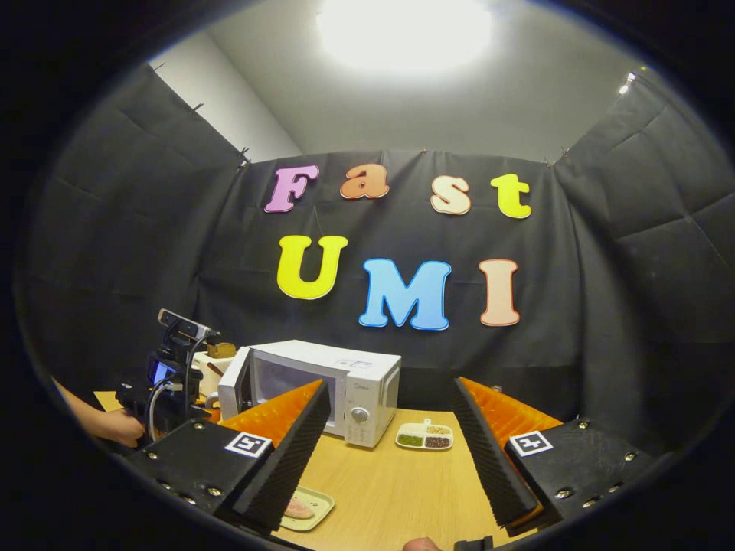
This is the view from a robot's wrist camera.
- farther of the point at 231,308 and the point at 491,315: The point at 231,308
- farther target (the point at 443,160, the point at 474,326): The point at 443,160
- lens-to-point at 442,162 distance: 107 centimetres
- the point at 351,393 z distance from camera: 49 centimetres
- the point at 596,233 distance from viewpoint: 60 centimetres
